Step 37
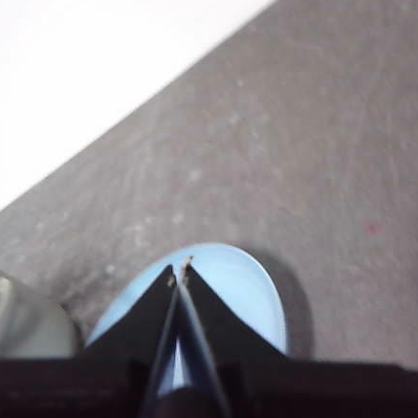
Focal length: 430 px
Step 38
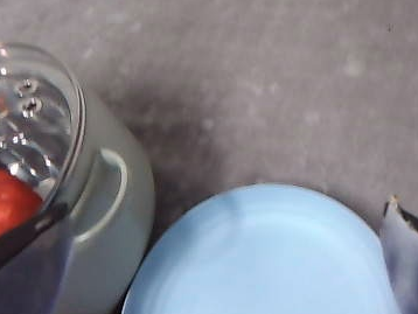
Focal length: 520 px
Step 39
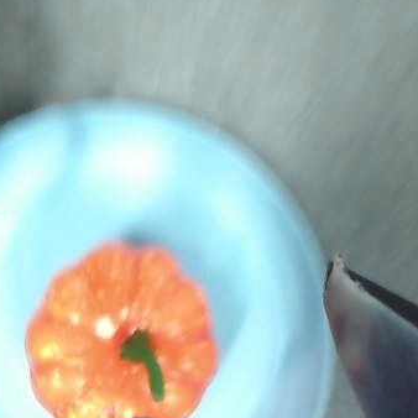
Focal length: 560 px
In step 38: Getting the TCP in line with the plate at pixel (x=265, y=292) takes 2.8cm right and 18.6cm down.
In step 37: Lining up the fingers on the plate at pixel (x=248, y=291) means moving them 5.3cm right and 11.4cm down.
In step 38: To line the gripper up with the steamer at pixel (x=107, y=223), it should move 7.2cm left and 10.4cm down.
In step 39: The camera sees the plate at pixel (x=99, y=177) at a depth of 28.6cm.
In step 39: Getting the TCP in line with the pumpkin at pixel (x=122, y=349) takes 0.3cm left and 6.5cm down.
